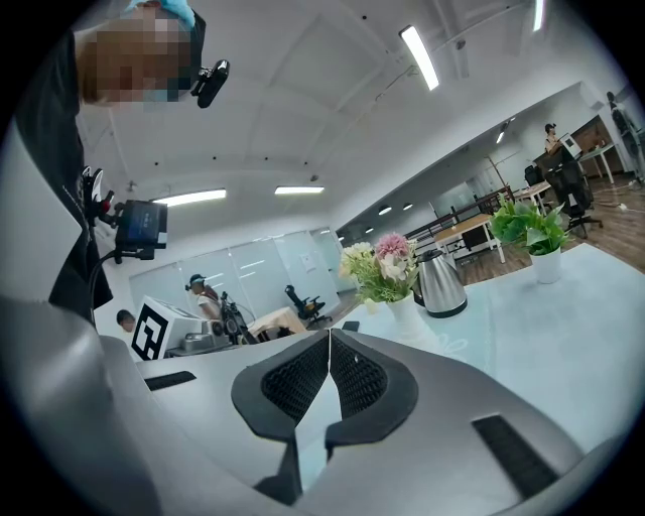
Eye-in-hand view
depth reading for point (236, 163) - 8 ft
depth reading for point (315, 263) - 14 ft
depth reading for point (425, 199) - 13 ft
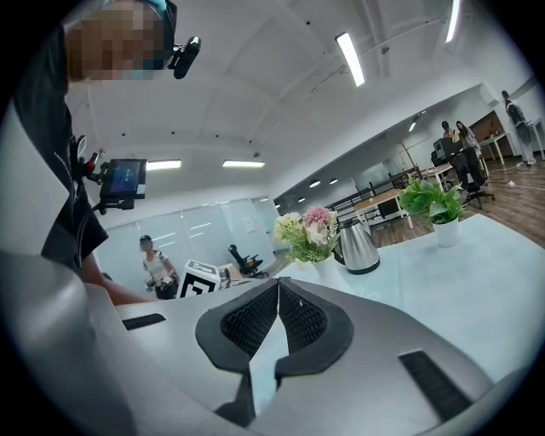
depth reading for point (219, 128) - 9 ft
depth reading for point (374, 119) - 8 ft
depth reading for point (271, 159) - 14 ft
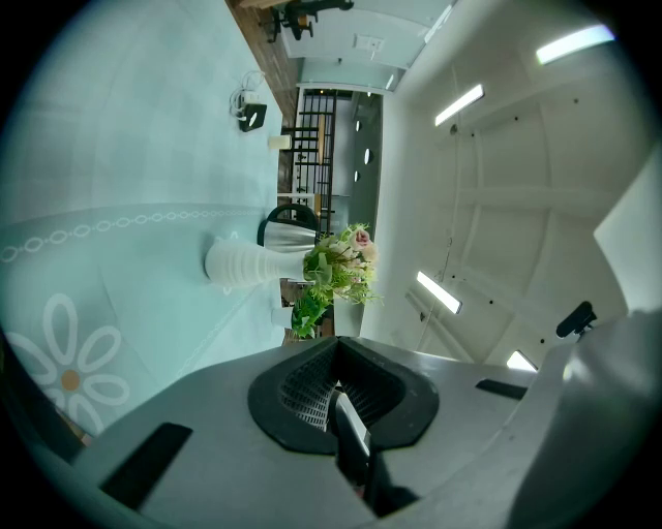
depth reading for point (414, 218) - 12 ft
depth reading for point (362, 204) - 16 ft
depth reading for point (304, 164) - 11 ft
